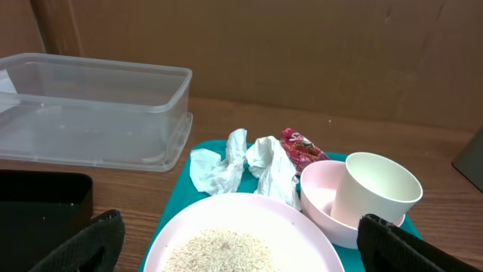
When a scanner sweeps this picture from top to bottom, does it reach the cup earlier than the red wrapper? Answer: no
To remove the cup from the shot by discarding one half, right or left, which half goes? Answer: right
